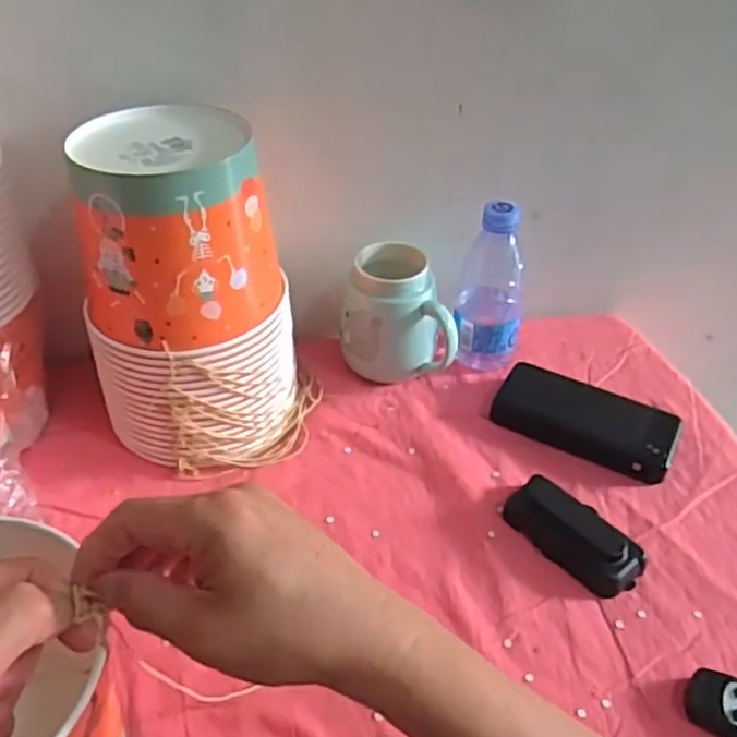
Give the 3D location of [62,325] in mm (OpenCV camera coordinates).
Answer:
(-257, -36, 625)

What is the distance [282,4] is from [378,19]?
7.9 cm

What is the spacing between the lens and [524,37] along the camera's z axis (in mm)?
618

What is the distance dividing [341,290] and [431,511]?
0.745 feet

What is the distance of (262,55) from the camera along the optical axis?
23.09 inches

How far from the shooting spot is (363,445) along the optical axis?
64.8cm

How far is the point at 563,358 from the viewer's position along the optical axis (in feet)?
2.47

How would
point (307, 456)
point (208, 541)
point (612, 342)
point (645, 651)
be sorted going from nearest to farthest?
1. point (208, 541)
2. point (645, 651)
3. point (307, 456)
4. point (612, 342)

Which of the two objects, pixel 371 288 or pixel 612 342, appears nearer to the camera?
pixel 371 288

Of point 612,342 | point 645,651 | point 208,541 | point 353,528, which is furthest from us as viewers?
point 612,342

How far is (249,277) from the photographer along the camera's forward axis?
1.847 ft

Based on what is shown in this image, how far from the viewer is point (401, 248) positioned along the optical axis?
0.68 metres

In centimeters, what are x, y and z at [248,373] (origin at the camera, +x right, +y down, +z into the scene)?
(-9.6, 0.4, 59.3)

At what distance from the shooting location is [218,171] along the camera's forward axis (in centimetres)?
51.5

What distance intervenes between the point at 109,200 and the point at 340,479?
0.929 feet

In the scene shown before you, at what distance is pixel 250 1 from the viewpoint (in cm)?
56.1

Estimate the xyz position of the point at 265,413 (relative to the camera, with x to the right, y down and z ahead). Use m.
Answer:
(-0.088, 0.039, 0.633)

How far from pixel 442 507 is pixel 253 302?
221 millimetres

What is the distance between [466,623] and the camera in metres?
0.52

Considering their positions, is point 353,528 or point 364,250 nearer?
point 353,528

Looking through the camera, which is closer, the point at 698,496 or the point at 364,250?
the point at 698,496

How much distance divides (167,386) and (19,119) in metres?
0.23

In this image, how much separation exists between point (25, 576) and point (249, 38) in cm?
42.8
